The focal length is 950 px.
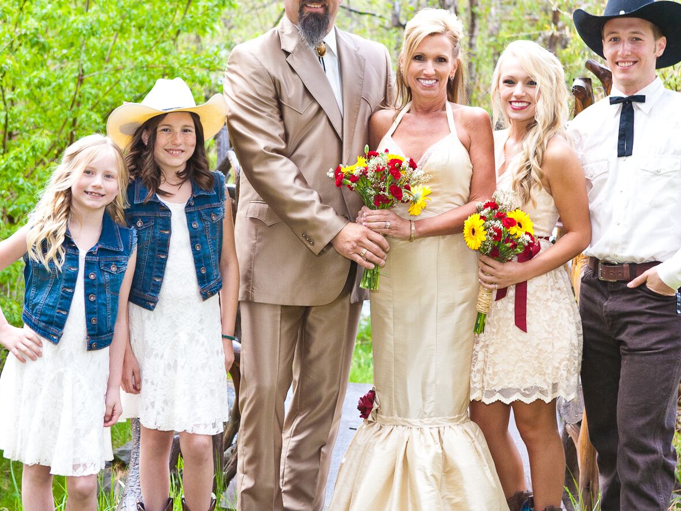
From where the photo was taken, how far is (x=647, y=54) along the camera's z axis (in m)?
3.88

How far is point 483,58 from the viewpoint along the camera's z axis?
13816mm

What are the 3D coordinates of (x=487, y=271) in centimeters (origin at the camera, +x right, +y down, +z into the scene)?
(63, 7, 405)

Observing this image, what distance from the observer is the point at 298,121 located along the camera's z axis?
171 inches

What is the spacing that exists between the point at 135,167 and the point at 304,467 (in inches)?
63.4

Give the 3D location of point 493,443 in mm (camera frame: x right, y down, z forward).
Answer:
(686, 839, 4218)

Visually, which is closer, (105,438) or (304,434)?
(105,438)

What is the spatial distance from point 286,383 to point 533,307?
121cm

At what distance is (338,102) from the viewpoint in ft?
14.5

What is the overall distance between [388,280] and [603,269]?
3.09 ft

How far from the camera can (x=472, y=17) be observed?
43.5ft

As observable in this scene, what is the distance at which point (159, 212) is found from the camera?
3.98 m

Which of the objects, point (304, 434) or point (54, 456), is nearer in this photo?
point (54, 456)

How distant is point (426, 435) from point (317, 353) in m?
0.65

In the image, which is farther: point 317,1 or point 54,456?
point 317,1

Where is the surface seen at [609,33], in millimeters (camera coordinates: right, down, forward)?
(1128, -932, 3940)

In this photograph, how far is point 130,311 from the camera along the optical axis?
3999 mm

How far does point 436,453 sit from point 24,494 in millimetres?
1687

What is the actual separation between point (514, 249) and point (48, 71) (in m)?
4.44

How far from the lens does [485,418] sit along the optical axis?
420 cm

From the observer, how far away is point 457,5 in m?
14.8
